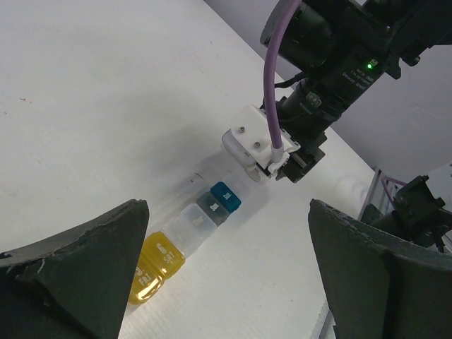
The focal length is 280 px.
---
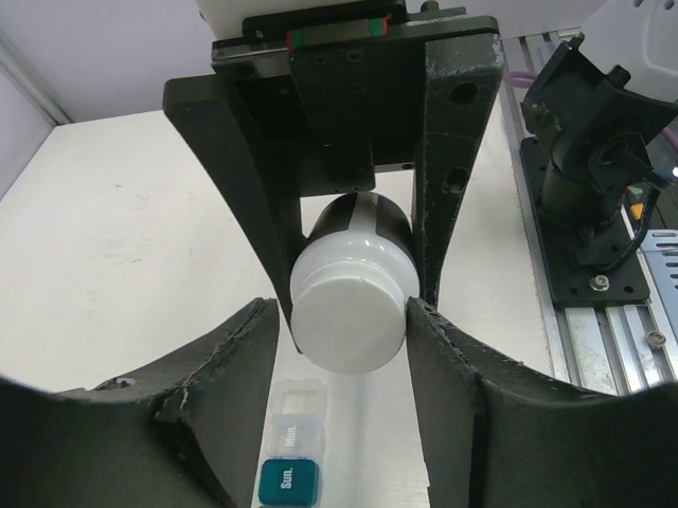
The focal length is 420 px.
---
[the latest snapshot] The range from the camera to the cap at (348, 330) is 14.3 centimetres.
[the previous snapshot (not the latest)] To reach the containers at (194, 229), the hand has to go left.
